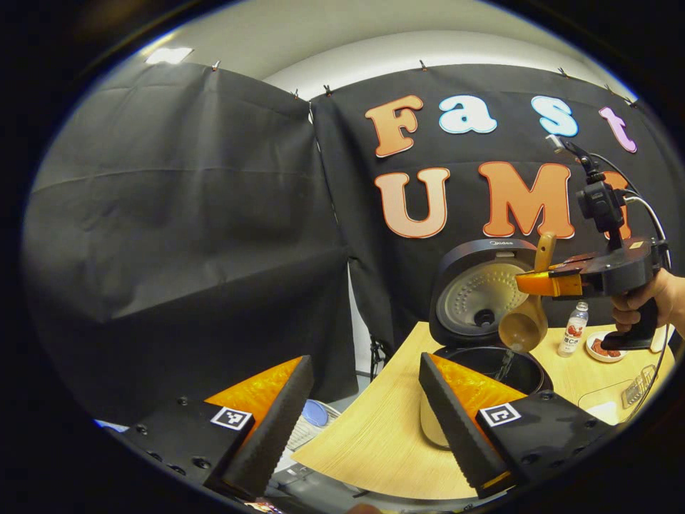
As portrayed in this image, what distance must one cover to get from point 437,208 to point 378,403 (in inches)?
31.73

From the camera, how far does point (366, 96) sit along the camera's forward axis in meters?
0.907

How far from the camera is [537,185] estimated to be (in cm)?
55.5

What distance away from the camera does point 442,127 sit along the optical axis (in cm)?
73.8

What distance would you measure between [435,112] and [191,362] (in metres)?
1.335

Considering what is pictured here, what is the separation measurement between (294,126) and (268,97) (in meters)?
0.233

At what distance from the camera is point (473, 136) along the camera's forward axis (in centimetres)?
67.2

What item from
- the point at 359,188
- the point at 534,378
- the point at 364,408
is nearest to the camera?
the point at 534,378

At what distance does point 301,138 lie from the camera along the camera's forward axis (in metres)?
0.991

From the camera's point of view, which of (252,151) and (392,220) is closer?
(252,151)

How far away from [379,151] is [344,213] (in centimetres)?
39.1

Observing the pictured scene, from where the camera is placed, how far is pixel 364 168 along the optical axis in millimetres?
1035

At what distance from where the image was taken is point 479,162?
68.7 cm

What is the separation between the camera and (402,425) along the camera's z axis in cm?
36.1

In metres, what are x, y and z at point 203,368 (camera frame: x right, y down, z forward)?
(-0.406, 0.355, 0.494)

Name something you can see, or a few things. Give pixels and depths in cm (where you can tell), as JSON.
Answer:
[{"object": "wooden spoon", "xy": [524, 320]}, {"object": "rice cooker", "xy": [474, 357], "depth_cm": 39.8}]

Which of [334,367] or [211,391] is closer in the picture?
[211,391]

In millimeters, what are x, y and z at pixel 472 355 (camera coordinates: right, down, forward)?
(281, 245, 399)
